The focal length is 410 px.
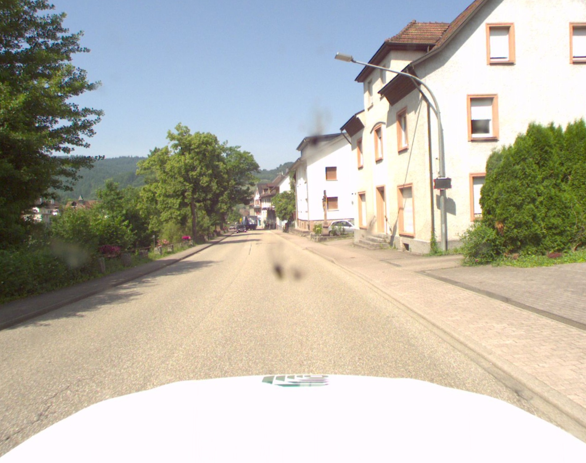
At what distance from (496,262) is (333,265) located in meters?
5.57

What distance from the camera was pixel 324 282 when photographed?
10.6 m

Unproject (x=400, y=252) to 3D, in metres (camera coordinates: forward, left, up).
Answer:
(17.05, -4.47, -0.85)

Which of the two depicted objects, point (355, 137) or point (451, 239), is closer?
point (451, 239)

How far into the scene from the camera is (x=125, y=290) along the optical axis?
424 inches

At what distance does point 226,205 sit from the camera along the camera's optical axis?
236 feet

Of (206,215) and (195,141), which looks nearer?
(195,141)

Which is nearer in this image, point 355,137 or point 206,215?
point 355,137

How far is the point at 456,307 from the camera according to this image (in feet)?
22.5

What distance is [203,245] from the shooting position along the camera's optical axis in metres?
32.9

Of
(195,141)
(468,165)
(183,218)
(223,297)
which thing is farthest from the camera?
(183,218)

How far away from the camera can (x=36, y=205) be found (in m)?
13.1

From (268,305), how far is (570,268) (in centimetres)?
696

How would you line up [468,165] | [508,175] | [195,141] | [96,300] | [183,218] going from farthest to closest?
[183,218]
[195,141]
[468,165]
[508,175]
[96,300]

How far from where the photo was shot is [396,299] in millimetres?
8060

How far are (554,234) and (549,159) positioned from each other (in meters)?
2.00

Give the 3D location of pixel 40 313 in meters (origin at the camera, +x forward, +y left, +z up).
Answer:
(8.06, 5.00, -1.59)

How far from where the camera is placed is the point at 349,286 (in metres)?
9.88

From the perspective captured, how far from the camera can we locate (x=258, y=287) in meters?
10.0

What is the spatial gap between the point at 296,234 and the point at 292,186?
1186cm

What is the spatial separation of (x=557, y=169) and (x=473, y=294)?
218 inches

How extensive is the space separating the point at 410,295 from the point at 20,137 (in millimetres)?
9766

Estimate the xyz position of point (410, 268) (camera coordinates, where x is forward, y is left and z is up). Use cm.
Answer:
(1210, -347, -108)
